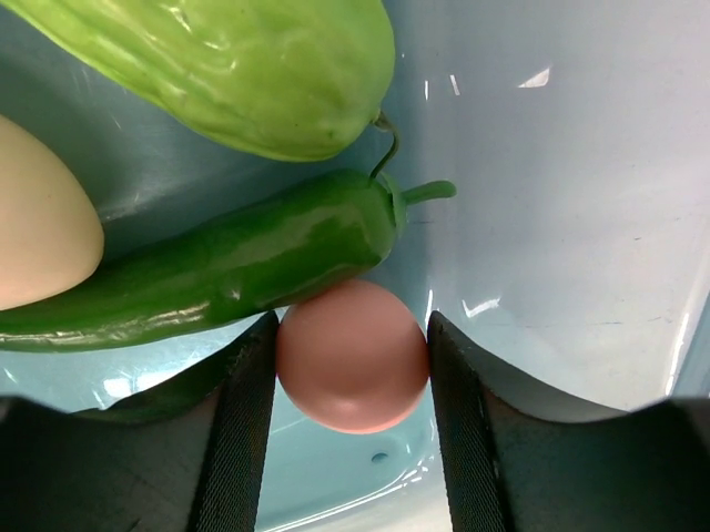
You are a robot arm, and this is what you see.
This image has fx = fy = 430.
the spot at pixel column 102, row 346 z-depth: 11.9 centimetres
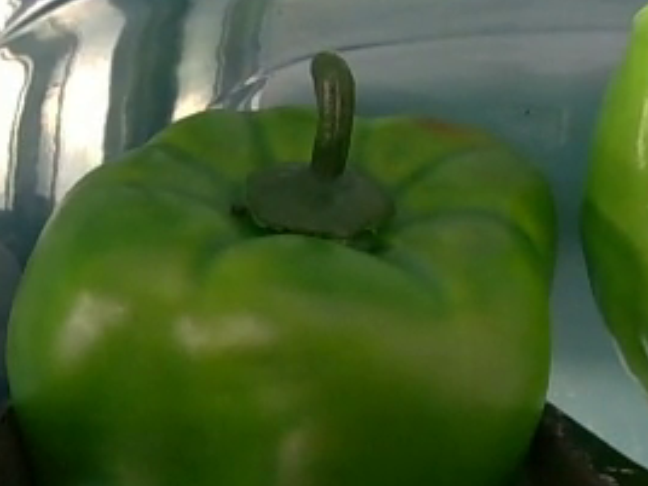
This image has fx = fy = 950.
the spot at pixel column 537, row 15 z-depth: 15.9 centimetres
